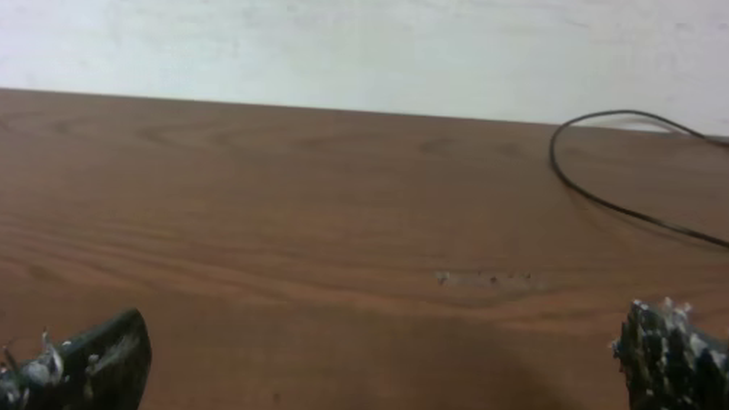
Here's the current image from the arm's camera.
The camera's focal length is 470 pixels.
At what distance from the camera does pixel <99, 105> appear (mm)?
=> About 632 mm.
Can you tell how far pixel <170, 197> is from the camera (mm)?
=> About 446 mm.
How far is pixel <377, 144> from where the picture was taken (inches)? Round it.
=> About 21 in.
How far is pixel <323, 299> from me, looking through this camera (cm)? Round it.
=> About 34 cm.
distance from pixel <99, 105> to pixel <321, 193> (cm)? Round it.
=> About 38 cm.
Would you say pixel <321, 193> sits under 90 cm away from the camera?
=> Yep.
